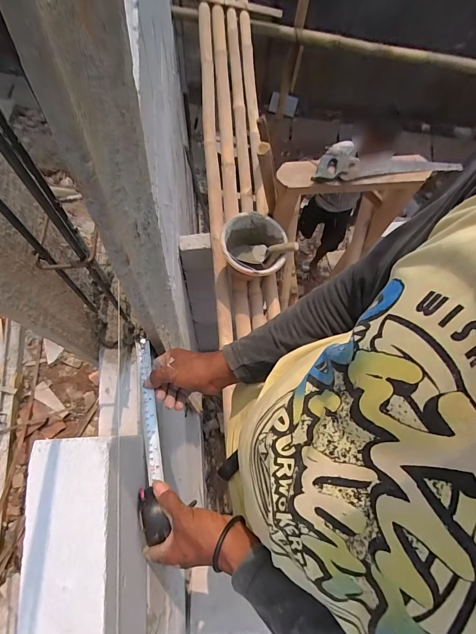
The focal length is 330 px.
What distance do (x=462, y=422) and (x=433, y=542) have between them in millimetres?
58

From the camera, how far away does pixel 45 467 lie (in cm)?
28.2

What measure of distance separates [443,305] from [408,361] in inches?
1.28

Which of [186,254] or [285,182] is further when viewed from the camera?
[186,254]

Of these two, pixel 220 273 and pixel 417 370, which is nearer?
pixel 417 370

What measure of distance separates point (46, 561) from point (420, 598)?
29.1 centimetres

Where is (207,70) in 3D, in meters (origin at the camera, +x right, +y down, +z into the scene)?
(-0.169, -1.267, 1.914)

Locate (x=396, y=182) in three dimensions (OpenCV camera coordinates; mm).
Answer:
(581, -481, 1330)

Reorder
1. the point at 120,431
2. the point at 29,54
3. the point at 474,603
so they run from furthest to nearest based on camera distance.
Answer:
1. the point at 120,431
2. the point at 29,54
3. the point at 474,603

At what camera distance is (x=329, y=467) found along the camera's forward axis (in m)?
0.22

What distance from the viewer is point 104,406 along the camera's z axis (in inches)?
19.54

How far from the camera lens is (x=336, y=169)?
127.5 cm

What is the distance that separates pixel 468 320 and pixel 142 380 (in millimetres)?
435

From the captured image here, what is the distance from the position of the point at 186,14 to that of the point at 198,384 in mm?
2572

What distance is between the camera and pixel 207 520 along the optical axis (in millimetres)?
348

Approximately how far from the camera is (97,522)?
0.882ft

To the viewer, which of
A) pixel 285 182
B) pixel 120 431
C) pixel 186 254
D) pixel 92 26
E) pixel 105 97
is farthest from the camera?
pixel 186 254

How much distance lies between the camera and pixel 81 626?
0.791 feet

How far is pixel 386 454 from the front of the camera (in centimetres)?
19.0

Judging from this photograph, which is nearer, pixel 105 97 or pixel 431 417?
pixel 431 417

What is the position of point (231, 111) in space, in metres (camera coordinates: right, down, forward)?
(-0.044, -1.060, 1.911)

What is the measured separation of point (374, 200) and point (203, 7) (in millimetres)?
1606

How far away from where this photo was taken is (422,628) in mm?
133
